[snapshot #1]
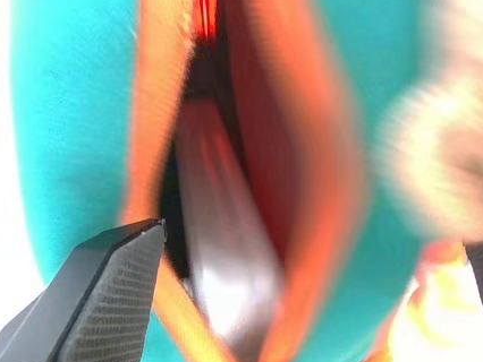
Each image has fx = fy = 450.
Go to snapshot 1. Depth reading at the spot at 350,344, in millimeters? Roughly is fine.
111 millimetres.
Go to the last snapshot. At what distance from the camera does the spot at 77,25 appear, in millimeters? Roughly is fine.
86 millimetres.
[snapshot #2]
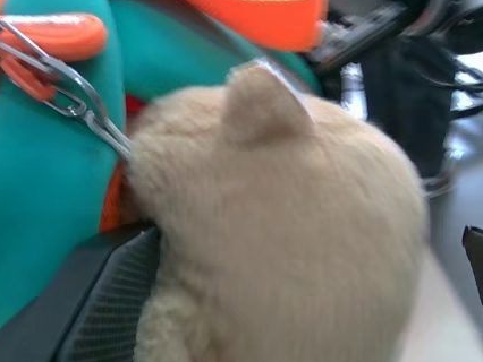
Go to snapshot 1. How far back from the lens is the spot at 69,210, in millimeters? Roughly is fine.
96 millimetres.
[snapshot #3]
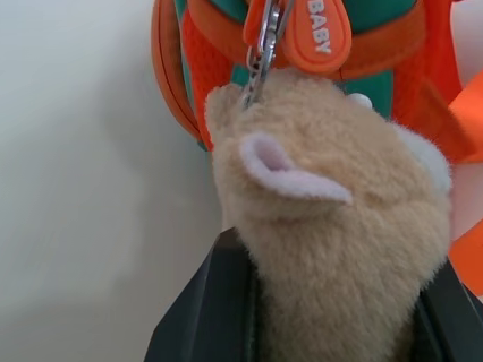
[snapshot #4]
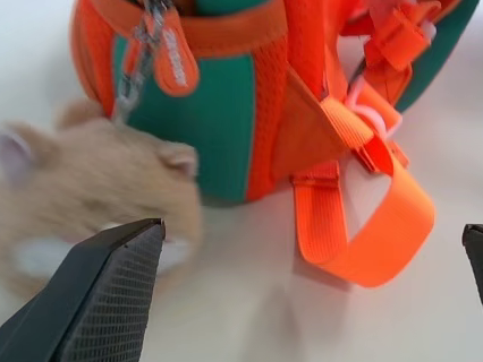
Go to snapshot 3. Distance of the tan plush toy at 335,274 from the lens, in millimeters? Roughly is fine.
62 millimetres.
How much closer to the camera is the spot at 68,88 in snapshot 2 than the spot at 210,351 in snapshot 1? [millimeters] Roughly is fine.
21 millimetres.
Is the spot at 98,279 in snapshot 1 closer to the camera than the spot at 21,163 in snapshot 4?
Yes.
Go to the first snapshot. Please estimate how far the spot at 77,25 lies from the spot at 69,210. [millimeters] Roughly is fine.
37 millimetres.
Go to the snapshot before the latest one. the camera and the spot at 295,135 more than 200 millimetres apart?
No.
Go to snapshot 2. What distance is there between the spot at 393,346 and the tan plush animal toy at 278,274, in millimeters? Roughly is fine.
31 millimetres.
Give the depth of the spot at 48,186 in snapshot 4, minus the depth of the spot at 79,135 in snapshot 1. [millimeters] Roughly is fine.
58 millimetres.
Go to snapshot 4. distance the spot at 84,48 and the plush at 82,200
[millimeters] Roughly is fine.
76 millimetres.
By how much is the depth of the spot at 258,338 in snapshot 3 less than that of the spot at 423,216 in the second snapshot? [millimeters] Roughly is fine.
30 millimetres.
